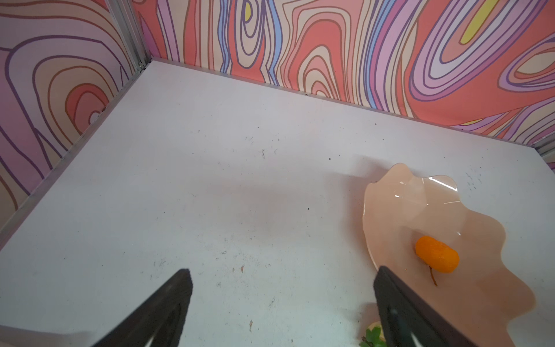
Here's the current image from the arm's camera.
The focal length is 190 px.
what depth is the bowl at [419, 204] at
367 mm
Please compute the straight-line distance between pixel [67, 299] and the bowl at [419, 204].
544 mm
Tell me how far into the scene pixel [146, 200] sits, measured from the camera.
308 mm
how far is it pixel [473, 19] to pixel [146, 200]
708 mm
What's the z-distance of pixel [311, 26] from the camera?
436 mm
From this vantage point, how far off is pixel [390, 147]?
473 mm
